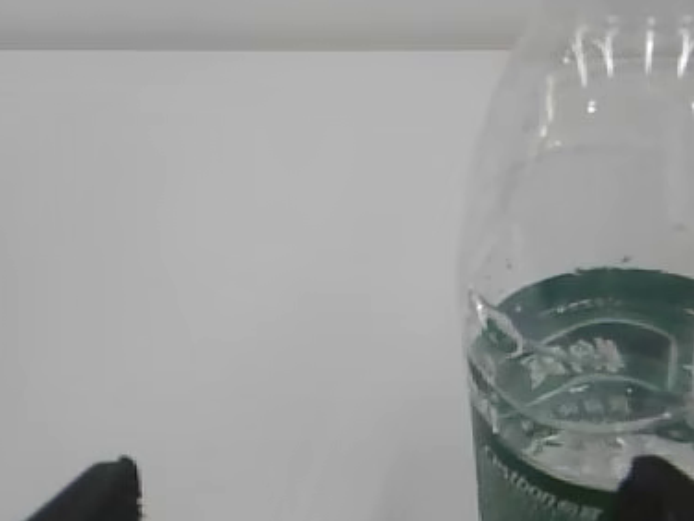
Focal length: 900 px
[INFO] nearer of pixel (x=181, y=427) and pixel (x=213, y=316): pixel (x=181, y=427)
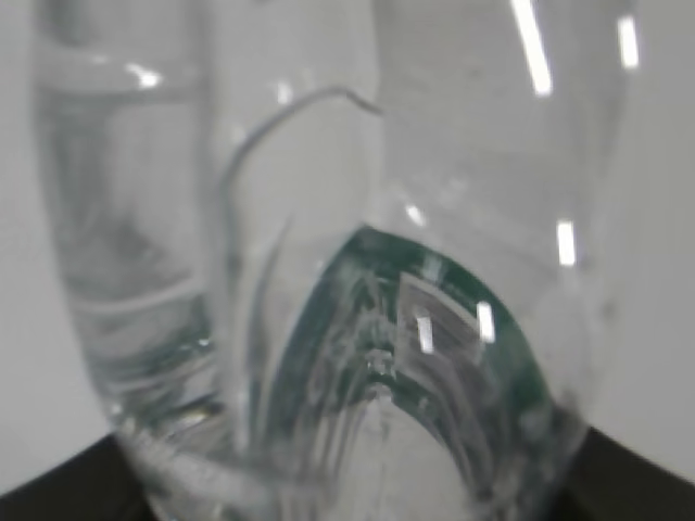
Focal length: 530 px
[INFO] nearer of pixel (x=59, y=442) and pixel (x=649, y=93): pixel (x=649, y=93)
